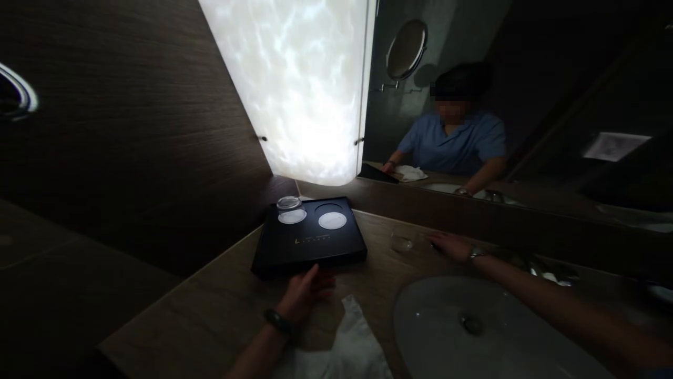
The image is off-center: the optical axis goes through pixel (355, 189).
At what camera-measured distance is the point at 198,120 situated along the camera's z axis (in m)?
0.327

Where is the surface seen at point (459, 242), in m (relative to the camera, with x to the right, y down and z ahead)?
(0.256, 0.174, 0.408)

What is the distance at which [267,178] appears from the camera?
52.4 centimetres

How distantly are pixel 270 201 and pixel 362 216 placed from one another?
1.093 feet

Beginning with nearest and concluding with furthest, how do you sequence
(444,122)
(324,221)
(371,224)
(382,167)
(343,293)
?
(343,293) → (324,221) → (371,224) → (444,122) → (382,167)

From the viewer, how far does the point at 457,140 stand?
828 millimetres

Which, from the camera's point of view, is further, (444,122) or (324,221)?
(444,122)

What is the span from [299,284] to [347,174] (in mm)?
352

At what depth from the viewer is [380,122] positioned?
1.459 m

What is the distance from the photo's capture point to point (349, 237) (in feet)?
1.520

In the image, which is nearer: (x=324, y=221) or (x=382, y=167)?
(x=324, y=221)

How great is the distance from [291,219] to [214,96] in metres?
0.423

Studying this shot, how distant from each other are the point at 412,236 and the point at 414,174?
1.778 feet

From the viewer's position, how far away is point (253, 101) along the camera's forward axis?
1.213 feet

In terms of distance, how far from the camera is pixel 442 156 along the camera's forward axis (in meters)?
0.924

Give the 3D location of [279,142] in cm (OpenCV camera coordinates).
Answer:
(-19.1, -15.9, 42.4)

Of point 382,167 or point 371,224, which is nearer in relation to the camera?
point 371,224

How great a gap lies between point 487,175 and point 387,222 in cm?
45.4

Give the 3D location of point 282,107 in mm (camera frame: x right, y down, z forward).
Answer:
(-148, -222, 342)

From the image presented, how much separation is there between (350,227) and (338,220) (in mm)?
47

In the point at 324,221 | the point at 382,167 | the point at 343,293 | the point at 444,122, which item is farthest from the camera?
the point at 382,167

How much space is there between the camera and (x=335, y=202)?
59.1 cm

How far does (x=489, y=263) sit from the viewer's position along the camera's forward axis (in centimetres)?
34.2
